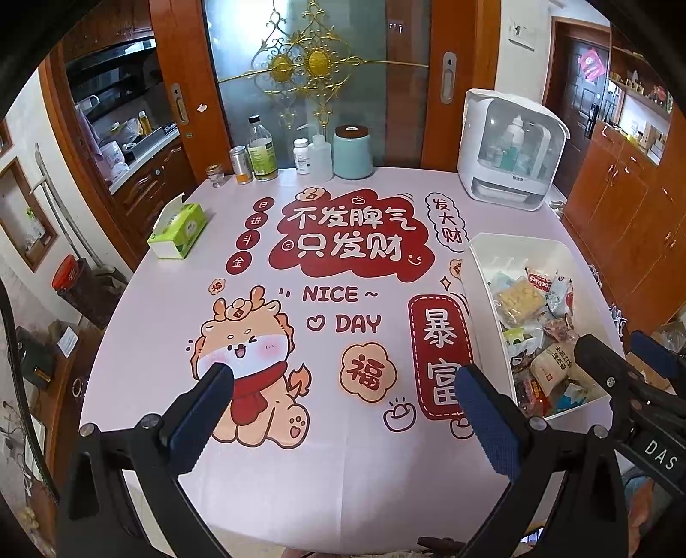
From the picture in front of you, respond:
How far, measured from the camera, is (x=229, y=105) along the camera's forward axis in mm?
587

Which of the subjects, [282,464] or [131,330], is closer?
[282,464]

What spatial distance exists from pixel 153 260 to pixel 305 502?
60.0 cm

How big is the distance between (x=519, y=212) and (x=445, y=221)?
257mm

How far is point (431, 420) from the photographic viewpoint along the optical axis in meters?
0.305

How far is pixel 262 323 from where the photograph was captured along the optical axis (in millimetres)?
409

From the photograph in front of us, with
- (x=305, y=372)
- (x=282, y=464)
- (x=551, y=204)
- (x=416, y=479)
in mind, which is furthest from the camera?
(x=551, y=204)

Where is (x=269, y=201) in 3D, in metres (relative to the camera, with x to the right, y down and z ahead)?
(-0.180, -0.227, 0.625)

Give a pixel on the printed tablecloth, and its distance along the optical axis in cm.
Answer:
(257,472), 27.0 cm

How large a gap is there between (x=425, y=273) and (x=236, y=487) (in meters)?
0.455

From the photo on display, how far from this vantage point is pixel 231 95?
0.561 metres

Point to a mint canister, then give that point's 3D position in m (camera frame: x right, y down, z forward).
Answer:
(353, 153), at (0.030, -0.347, 0.601)

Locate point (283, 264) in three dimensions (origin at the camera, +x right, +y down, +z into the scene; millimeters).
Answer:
(-109, -49, 485)

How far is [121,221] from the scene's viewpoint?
99.2 centimetres

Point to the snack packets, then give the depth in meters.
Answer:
(519, 298), 0.336 meters

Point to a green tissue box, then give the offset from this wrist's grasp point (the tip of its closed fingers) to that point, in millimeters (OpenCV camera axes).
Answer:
(178, 230), offset (-351, -165, 351)

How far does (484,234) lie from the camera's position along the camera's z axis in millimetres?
393

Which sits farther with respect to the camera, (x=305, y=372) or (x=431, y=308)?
(x=431, y=308)

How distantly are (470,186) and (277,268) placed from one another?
506 millimetres

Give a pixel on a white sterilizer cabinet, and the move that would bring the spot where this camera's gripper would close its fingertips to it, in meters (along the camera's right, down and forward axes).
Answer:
(510,150), offset (0.415, -0.376, 0.348)

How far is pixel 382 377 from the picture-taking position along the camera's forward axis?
34.9 centimetres

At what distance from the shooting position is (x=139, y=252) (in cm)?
115.9
